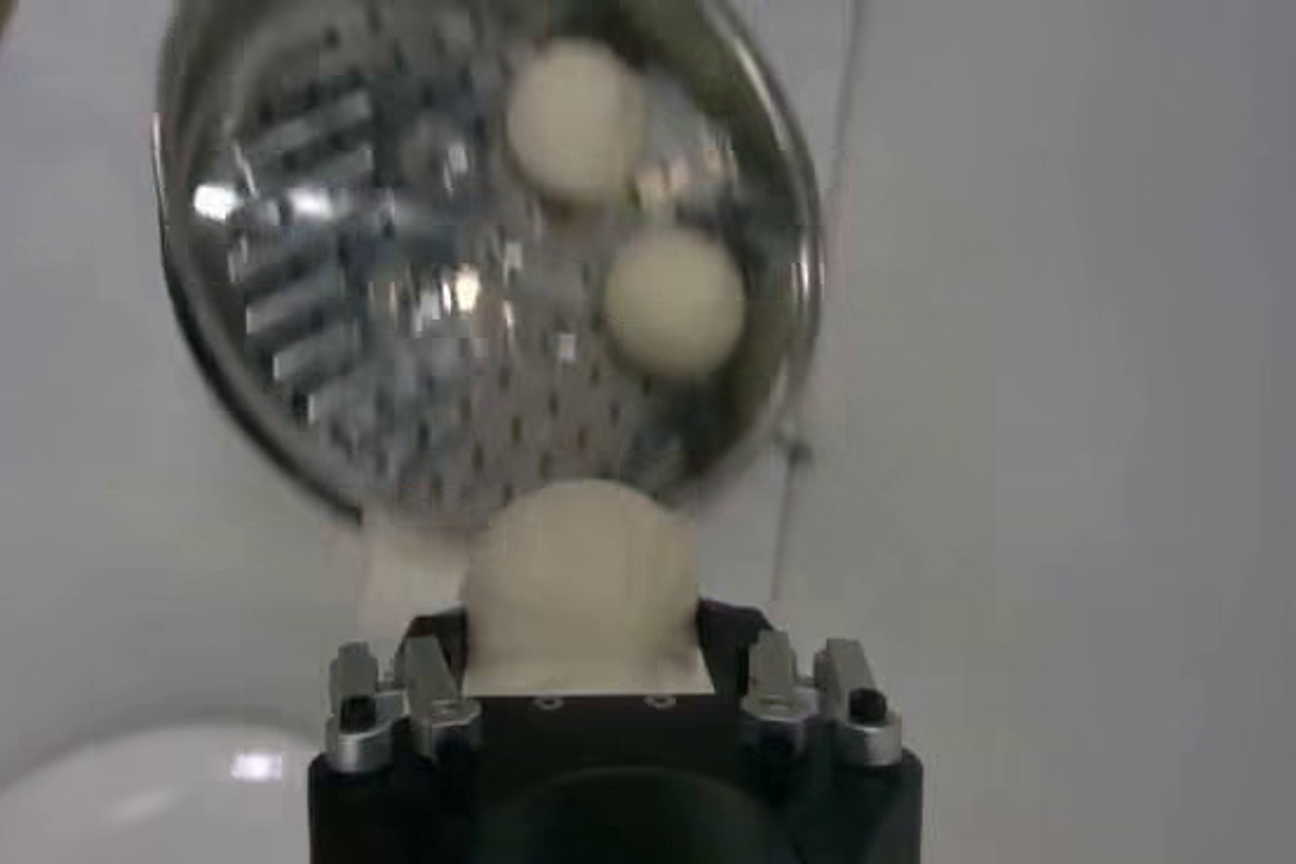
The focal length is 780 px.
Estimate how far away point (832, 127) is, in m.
0.69
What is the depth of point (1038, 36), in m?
0.54
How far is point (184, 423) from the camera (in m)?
0.46
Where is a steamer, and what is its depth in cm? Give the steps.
Position in the image: (336, 355)
Edges: (165, 267), (822, 267)
Size in the image = 822 - 165 = 657 px
Physical size: about 29.1 cm
Distance = focal length * physical size / size in the image = 780 * 29.1 / 657 = 34.5 cm
